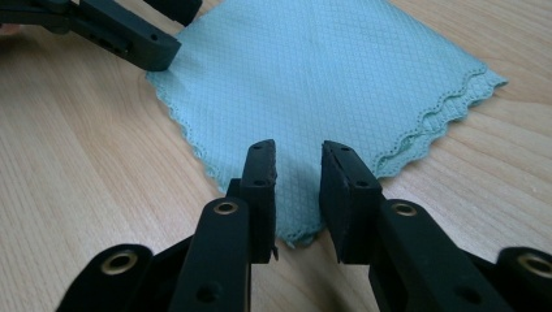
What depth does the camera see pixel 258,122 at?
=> 4.7 inches
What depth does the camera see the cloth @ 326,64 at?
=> 5.2 inches
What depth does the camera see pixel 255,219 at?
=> 2.8 inches
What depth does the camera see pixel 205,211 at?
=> 2.6 inches
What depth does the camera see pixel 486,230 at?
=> 3.9 inches
